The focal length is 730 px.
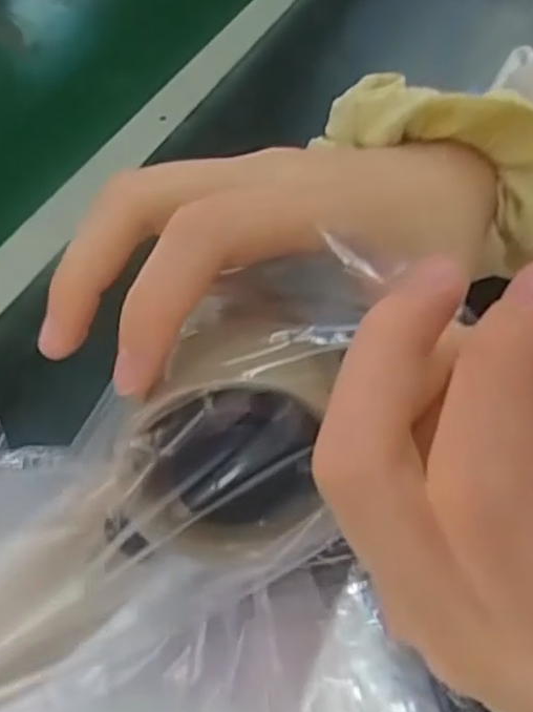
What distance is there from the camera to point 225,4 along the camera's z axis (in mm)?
967

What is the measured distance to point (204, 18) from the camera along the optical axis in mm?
965

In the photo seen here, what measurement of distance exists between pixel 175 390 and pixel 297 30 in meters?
0.485

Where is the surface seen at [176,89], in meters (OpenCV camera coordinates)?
(-0.065, -0.192, 0.506)

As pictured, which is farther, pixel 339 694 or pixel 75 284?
pixel 339 694

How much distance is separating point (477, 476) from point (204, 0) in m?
0.964

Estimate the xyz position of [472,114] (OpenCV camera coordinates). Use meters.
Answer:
(0.063, -0.074, 0.224)

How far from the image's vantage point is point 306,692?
28.4 centimetres

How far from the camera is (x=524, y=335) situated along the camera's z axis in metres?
0.120

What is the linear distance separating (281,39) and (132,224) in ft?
1.423

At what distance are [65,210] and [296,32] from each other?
0.278 m

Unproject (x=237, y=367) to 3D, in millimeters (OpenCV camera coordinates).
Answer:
(-7, 2, 168)

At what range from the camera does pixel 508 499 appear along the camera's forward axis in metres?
0.117

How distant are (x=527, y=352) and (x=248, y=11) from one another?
0.546 metres

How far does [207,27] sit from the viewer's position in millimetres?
969

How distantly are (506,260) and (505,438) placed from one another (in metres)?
0.145

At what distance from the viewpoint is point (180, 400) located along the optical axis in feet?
0.536

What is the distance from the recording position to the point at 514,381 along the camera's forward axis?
0.389 ft

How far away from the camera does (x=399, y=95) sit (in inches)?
9.56
